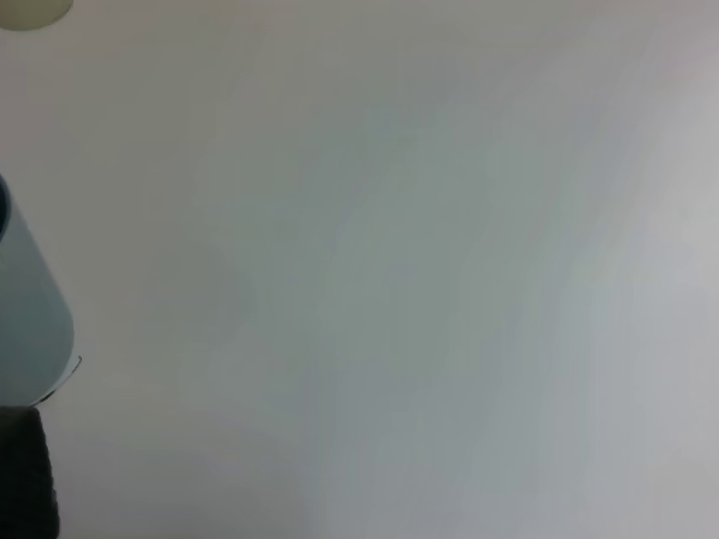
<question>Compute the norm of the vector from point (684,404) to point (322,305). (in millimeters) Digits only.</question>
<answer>150</answer>
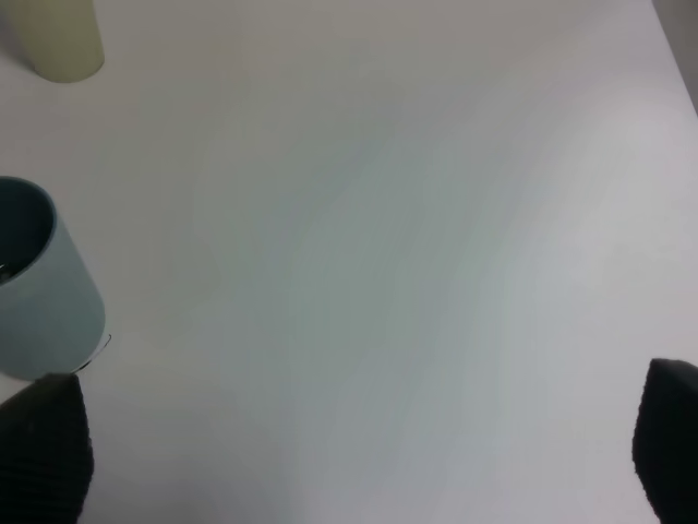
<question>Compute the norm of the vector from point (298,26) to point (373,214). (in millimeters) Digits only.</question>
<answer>190</answer>
